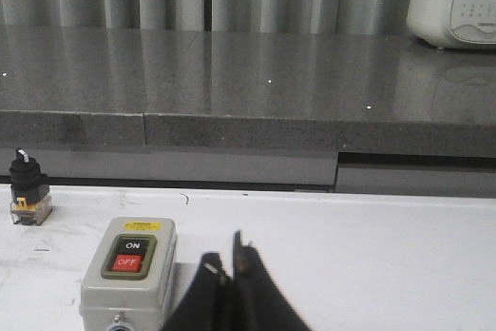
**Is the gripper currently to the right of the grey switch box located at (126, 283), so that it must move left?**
Yes.

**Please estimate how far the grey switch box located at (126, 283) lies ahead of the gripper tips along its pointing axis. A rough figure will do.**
7 inches.

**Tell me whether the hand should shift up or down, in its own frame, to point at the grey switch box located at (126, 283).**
Down.

